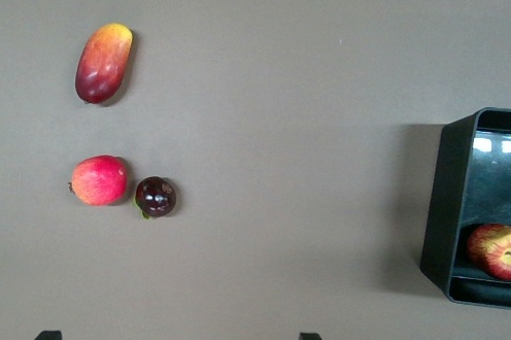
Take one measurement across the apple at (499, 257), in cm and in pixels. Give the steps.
Actual size: about 7.3 cm
Opposite edges: (499, 224), (499, 278)
Size in the image = 278 - 224 = 54 px
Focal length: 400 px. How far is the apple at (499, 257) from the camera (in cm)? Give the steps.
Distance from the camera = focal length * actual size / size in the image = 400 * 7.3 / 54 = 54.1 cm
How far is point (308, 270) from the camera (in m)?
0.615
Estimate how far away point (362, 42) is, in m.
0.572
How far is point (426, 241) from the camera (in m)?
0.584
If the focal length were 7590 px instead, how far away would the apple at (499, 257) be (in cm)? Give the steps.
Distance from the camera = focal length * actual size / size in the image = 7590 * 7.3 / 54 = 1026.1 cm
